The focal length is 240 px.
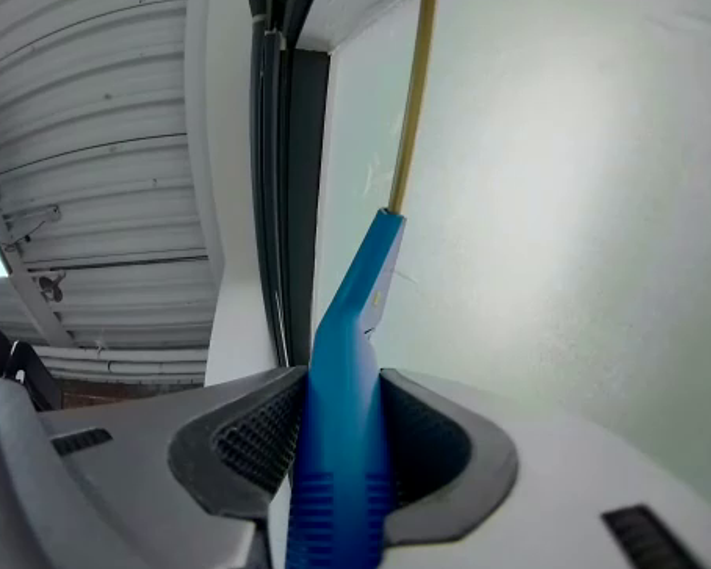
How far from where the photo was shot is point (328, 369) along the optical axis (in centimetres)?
9.8

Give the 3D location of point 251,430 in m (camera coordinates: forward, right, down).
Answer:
(0.065, -0.032, 0.046)

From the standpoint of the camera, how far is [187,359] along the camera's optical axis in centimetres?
139.5

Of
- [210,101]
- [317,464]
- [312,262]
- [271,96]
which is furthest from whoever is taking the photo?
[210,101]

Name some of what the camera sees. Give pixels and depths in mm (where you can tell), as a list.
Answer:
- window glass (603, 177)
- squeegee (348, 367): 98 mm

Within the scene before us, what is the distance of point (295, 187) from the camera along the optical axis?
14.39 inches

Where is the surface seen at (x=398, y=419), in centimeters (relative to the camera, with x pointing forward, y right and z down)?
(8.8, 1.7, 5.3)

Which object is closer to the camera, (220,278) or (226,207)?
(226,207)

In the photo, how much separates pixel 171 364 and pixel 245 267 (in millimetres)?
1020

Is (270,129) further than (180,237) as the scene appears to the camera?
No

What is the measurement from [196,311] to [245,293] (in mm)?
964

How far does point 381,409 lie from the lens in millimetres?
93

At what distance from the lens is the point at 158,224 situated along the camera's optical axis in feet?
3.790

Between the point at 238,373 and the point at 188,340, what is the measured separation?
1.470 m

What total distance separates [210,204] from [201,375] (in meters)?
1.279

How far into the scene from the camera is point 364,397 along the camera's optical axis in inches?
3.62

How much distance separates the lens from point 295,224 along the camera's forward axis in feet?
1.349

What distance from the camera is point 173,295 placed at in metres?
1.477
